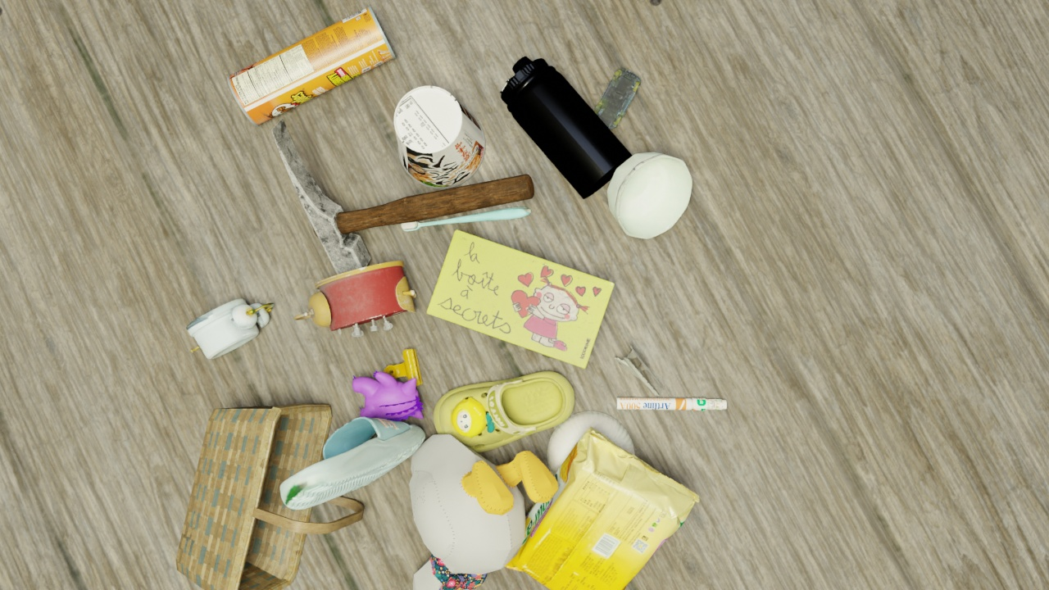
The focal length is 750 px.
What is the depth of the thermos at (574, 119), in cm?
100.6
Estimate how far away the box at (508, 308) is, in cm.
99.6
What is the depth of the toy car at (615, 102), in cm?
103.4
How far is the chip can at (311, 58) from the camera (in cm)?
102.9
